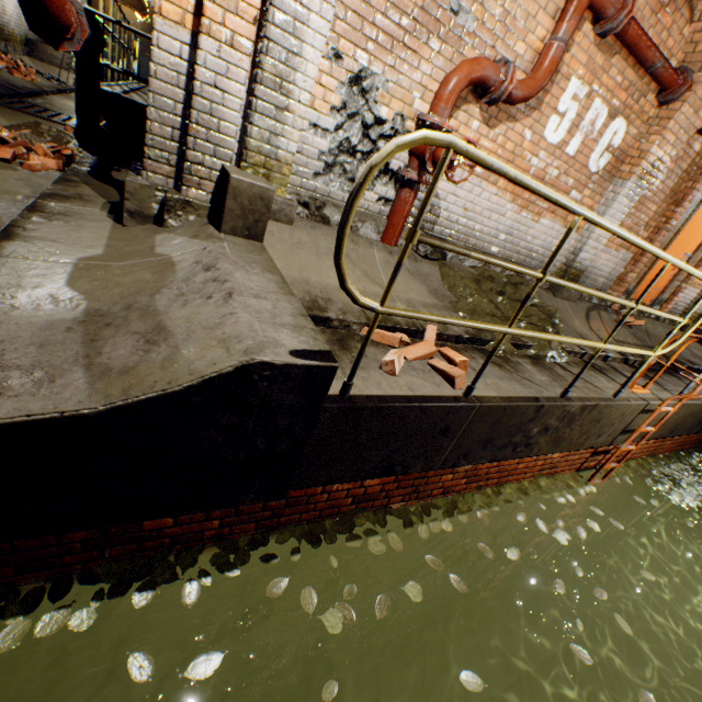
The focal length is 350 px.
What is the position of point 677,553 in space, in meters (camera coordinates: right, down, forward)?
(8.97, 5.56, 9.65)

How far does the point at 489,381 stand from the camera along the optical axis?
9.43 ft

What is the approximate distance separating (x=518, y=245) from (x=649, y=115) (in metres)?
2.25

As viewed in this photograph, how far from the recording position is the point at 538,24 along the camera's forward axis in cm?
342

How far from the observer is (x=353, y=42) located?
2.92 m

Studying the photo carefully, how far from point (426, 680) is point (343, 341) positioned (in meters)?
5.52

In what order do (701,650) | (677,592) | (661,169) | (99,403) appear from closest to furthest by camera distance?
1. (99,403)
2. (661,169)
3. (701,650)
4. (677,592)

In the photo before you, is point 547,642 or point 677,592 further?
point 677,592

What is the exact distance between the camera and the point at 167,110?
274cm

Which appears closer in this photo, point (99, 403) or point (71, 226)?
point (99, 403)

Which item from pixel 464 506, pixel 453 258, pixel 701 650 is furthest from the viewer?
pixel 701 650

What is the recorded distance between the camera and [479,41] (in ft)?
10.8

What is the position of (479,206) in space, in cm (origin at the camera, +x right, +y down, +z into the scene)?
(160, -179, 436)

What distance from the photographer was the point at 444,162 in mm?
1418

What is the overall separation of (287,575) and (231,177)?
3201 millimetres

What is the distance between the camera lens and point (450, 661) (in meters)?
5.33

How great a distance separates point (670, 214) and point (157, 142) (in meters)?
7.53

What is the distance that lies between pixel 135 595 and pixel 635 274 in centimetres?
818

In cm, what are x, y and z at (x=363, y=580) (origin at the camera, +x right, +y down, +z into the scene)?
(13, 244, 372)

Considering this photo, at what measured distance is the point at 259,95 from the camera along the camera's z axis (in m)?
2.72

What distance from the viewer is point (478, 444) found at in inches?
111

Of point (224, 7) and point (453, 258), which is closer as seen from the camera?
point (224, 7)

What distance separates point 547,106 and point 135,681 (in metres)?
6.90
